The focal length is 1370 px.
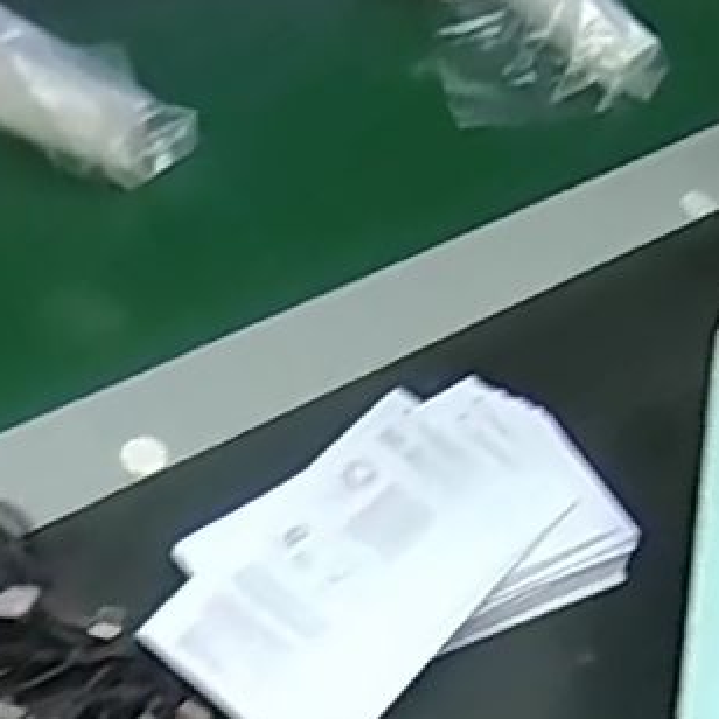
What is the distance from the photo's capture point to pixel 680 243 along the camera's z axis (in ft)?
1.786

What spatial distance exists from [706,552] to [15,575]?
0.654 feet

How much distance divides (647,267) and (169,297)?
0.769ft

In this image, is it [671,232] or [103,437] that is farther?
[671,232]

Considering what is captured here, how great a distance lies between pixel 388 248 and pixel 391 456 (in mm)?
214

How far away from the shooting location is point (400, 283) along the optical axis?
533mm

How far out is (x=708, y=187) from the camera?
1.883 feet

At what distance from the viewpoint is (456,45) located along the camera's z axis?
621 mm

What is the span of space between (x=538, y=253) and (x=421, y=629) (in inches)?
7.64

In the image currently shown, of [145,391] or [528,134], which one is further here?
[528,134]

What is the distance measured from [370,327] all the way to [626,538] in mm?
126

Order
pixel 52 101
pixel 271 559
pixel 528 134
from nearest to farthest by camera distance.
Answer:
pixel 271 559 < pixel 52 101 < pixel 528 134

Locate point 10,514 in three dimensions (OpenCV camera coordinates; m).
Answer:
(-0.108, 0.048, 0.421)

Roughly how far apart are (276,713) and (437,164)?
300 millimetres

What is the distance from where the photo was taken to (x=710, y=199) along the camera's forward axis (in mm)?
565

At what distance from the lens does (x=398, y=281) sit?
53.3 cm

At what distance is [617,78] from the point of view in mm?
592

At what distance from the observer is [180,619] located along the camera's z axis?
393 millimetres

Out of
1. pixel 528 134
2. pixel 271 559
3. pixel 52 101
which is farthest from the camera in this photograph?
pixel 528 134

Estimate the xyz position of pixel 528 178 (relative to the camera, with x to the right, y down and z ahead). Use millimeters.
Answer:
(75, -80, 606)

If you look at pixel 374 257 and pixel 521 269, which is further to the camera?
pixel 374 257

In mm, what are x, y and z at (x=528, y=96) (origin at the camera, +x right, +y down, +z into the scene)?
(75, -116, 606)

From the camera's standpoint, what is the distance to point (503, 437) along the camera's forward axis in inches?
17.72
